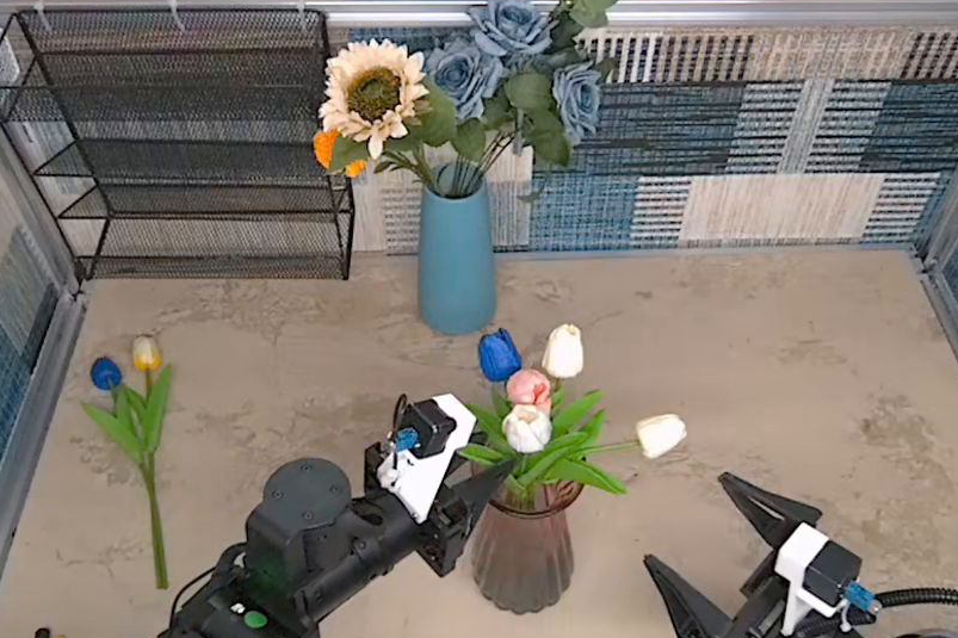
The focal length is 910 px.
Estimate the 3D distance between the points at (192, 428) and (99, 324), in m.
0.23
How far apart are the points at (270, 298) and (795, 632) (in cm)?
78.1
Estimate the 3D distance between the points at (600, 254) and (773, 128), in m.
0.28
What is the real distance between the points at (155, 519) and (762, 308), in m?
0.80
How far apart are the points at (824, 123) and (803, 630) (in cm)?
70.7
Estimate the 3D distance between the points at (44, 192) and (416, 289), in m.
0.50
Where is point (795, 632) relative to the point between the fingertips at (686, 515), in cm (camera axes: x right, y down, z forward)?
6.9, 7.7, -5.1
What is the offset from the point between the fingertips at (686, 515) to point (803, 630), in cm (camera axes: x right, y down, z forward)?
7.4, 7.5, -5.2
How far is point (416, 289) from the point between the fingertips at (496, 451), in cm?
43.0
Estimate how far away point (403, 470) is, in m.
0.64
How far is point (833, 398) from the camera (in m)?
1.11
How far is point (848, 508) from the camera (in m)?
1.00
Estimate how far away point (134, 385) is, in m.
1.09
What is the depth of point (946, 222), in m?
1.24
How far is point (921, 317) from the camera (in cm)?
118.1
